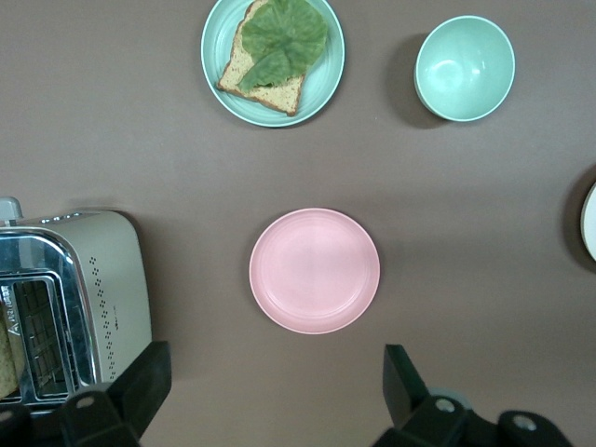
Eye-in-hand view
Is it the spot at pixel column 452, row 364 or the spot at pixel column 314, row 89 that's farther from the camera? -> the spot at pixel column 452, row 364
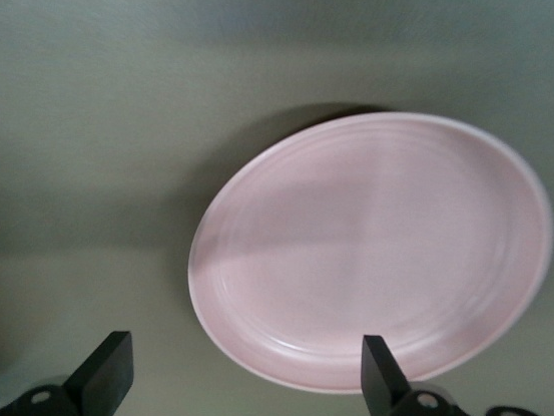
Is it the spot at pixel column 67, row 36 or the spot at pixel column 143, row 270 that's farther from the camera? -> the spot at pixel column 143, row 270
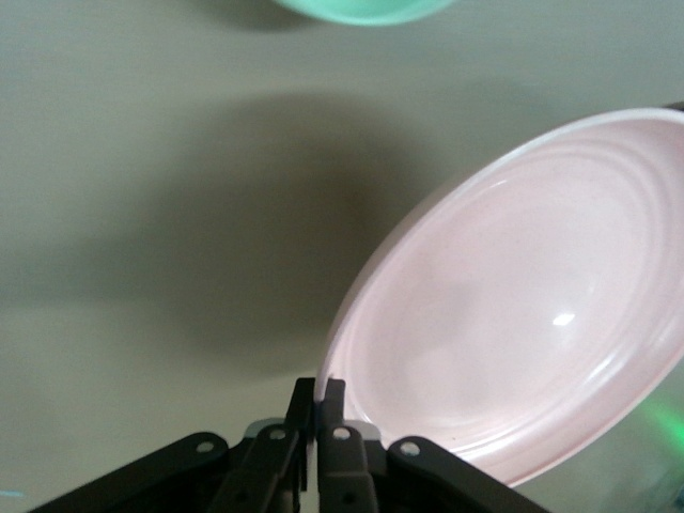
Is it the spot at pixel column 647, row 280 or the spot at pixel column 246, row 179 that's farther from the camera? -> the spot at pixel column 246, row 179
